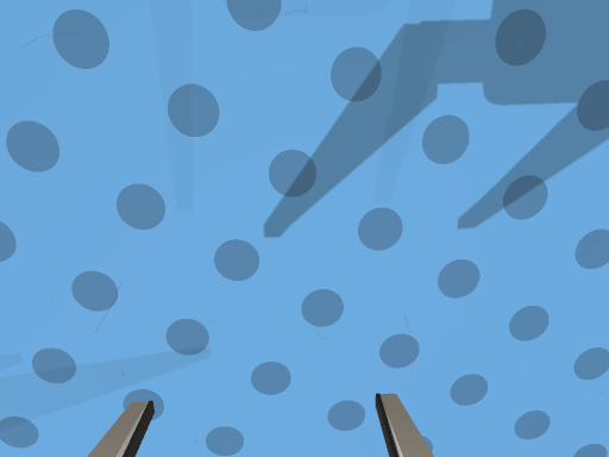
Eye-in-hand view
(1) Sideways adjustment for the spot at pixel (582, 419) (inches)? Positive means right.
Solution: 6.0
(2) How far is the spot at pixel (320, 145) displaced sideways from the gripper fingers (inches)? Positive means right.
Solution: 0.8
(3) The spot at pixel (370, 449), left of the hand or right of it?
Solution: right
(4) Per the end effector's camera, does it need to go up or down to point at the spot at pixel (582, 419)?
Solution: down
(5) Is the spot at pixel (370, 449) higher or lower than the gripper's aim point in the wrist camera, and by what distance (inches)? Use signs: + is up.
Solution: -2.9
